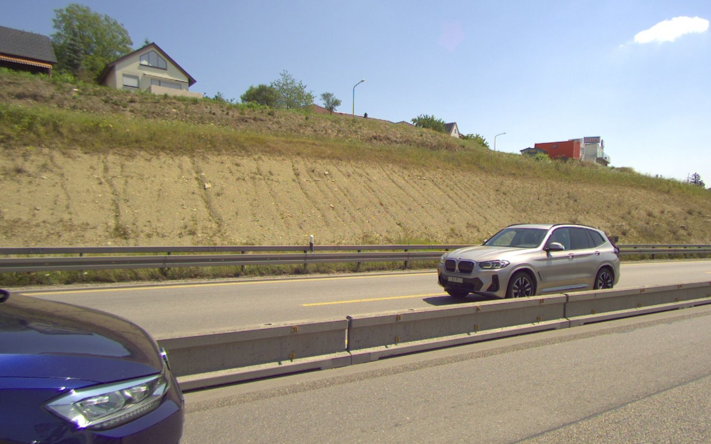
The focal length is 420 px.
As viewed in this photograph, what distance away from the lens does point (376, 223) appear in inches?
819

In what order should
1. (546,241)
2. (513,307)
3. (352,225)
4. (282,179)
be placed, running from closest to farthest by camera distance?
1. (513,307)
2. (546,241)
3. (352,225)
4. (282,179)

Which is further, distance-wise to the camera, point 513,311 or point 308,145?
point 308,145

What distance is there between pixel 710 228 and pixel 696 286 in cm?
4226

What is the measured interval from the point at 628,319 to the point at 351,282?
6167 millimetres

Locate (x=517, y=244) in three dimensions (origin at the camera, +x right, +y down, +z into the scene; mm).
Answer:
(3666, 491, 9419)

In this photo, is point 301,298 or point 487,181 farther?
point 487,181

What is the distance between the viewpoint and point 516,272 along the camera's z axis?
825 centimetres

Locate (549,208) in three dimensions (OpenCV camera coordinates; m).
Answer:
(14.45, -1.02, 31.12)

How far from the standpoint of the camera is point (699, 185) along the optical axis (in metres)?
57.4

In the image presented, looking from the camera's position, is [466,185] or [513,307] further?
[466,185]

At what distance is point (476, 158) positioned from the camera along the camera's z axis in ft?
114

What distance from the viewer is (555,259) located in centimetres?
857

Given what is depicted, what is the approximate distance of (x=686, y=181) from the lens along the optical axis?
5586cm

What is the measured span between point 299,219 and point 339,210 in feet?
8.23

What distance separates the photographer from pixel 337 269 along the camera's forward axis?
44.3 feet

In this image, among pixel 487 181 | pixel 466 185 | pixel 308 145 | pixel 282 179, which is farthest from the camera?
pixel 487 181

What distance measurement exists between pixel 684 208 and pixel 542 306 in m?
50.9

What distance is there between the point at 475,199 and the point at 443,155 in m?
6.55

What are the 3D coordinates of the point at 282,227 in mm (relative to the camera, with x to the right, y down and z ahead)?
(-3170, 240, 18013)

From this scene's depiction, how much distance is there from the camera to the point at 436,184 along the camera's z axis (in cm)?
2785

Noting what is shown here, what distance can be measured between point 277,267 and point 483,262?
21.5 feet

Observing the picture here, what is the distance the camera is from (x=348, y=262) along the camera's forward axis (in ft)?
46.9
